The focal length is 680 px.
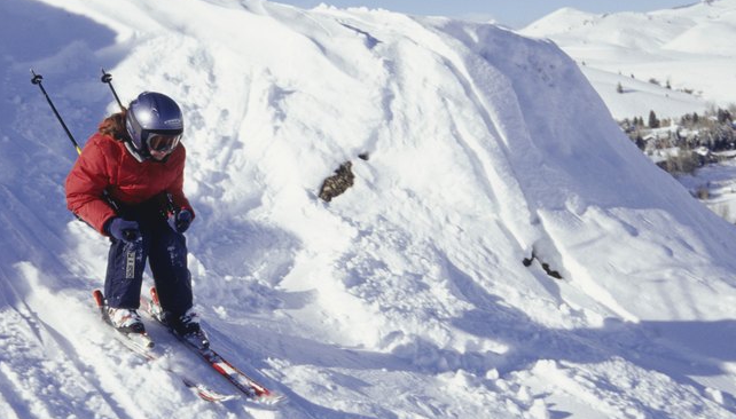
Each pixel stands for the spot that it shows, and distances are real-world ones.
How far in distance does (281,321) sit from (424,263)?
198cm

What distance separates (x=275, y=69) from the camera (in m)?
10.1

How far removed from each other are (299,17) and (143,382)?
25.6 feet

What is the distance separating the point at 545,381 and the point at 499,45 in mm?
6036

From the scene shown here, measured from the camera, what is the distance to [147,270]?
6.76 metres

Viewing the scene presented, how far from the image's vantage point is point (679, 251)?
8.88m

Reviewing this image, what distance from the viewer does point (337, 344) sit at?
249 inches

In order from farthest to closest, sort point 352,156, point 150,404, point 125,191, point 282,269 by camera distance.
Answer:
1. point 352,156
2. point 282,269
3. point 125,191
4. point 150,404

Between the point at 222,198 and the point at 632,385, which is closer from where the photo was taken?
the point at 632,385

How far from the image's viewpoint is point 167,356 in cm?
488

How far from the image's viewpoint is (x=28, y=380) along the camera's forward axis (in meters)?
4.31

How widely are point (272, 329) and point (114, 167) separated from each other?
215 centimetres

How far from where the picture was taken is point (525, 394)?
227 inches

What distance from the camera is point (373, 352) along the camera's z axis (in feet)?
20.5

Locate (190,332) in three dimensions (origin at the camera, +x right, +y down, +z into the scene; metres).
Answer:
(-1.35, 0.94, 5.18)

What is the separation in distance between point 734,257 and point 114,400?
8826mm

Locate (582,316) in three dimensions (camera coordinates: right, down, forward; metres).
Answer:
(2.33, 1.16, 7.48)

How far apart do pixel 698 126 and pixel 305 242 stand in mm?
83010

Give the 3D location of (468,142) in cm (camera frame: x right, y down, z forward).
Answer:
(132, -88, 905)

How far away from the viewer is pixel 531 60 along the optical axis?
1058 centimetres

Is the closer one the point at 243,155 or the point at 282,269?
the point at 282,269

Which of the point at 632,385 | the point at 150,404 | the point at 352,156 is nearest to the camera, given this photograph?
the point at 150,404
